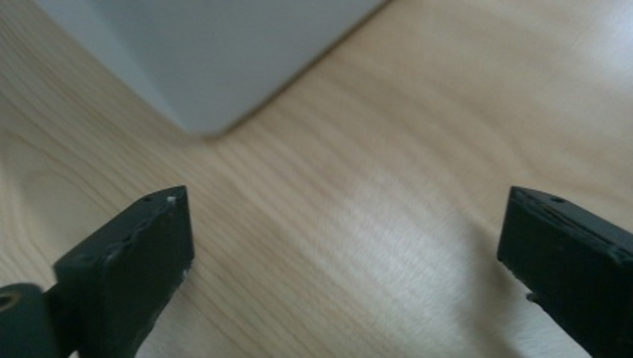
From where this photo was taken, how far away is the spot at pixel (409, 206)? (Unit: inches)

4.4 in, roughly.

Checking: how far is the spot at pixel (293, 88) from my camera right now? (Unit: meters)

The depth is 0.141 m.

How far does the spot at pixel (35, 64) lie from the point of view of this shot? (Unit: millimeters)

It's 162 mm away.

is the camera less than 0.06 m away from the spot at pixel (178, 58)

no

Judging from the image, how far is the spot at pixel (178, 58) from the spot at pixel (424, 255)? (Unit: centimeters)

Just about 9.6 cm.

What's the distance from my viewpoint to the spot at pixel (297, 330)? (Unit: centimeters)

9.7 cm from the camera.

